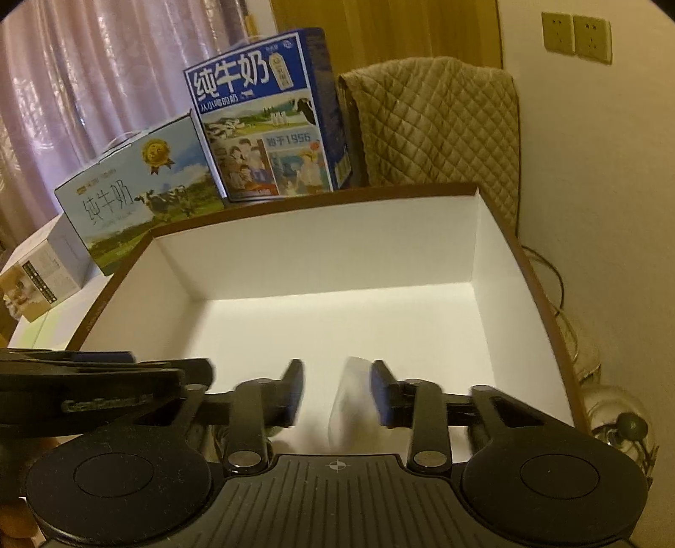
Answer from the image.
> Quick one: depth of the point at (345,315) in centimetres?
32.2
> Estimate the distance between the camera and the point at (243,280). I need it in centimetres.
34.9
> At what distance from the camera does the point at (137,275) appear in centimetres?
28.6
> how far is the white charger block at pixel (348,401) from the point at (450,296) in real life
I need it in centimetres.
15.1
> Given the point at (450,296) and the white charger block at pixel (348,401), return the one farther from the camera.
point at (450,296)
